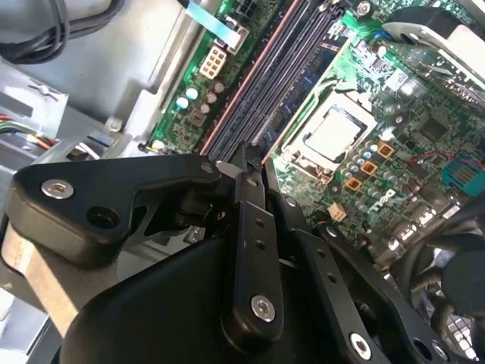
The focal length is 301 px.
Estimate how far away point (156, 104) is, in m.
0.228
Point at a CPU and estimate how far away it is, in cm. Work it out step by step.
Position in the image: (333, 133)
Opposite edges: (320, 153), (349, 114)
Size in pixels = √((349 - 320)² + (153 - 114)²) = 49 px
Actual size ≈ 3.6 cm
Depth = focal length × actual size / size in pixels = 301 × 3.6 / 49 = 22.1 cm
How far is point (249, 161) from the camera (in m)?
0.144
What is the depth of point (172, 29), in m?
0.211
